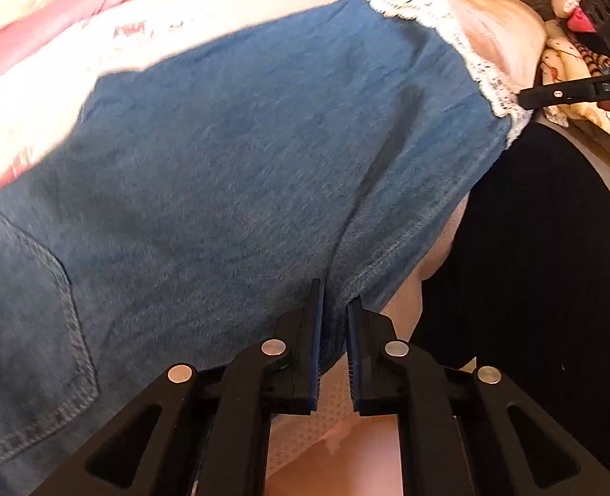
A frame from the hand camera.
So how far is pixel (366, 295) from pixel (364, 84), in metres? Just about 0.118 m.
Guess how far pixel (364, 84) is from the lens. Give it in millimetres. The depth is 149 mm.
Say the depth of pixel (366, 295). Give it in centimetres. I'd estimate 10.4 cm.
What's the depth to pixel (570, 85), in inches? Its depth is about 5.4 in.
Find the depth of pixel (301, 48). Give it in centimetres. The depth is 15.5 cm.
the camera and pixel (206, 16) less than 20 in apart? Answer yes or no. Yes.
